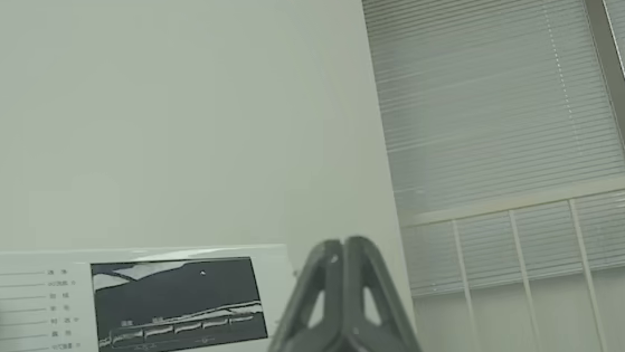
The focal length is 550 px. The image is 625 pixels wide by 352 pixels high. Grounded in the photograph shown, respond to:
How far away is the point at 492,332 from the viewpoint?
6.133 ft

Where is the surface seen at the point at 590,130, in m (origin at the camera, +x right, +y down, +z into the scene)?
(1.007, -0.169, 1.933)

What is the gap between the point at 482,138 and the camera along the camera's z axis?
1956 millimetres

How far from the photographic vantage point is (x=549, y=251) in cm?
193.8

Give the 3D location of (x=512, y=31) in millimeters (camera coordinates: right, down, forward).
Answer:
(757, -547, 2070)

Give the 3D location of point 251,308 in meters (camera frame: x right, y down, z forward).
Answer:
(-0.060, 0.130, 0.537)

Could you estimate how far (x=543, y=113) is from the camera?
1.959 metres

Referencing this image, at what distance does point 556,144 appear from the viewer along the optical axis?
194.6 cm

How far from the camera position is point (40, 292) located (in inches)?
18.07

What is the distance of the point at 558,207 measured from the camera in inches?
76.73

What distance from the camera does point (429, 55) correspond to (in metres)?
2.041

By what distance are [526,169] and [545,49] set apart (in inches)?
18.00

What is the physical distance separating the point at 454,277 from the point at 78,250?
165.6 centimetres

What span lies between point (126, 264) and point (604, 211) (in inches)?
73.38

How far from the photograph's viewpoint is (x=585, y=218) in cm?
191.9
